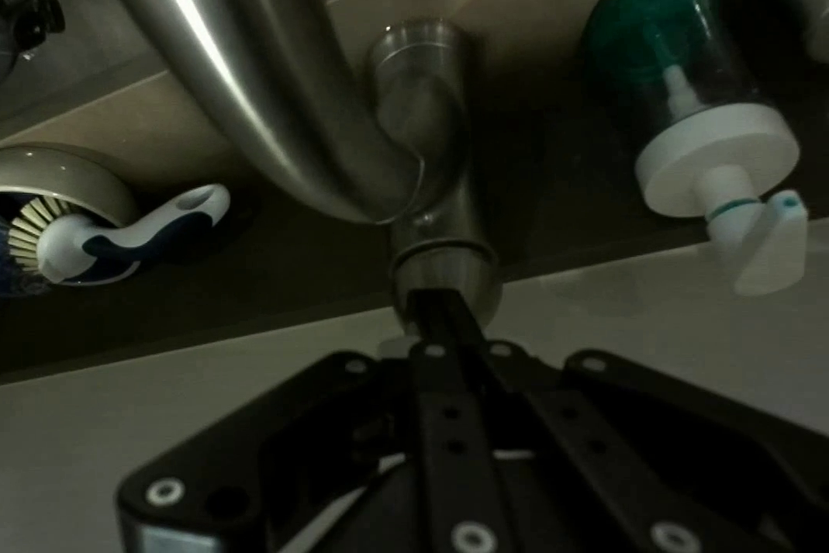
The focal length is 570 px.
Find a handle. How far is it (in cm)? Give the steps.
Pixel: (134, 243)
Edge pixels: (89, 255), (230, 202)
Size in pixels = √((230 - 89)² + (255 - 202)²) = 151 px
True size ≈ 10.4 cm
Depth = focal length · true size / size in pixels = 570 · 10.4 / 151 = 39.3 cm
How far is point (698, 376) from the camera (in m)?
0.290
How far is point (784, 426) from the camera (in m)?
0.102
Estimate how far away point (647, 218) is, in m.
0.315
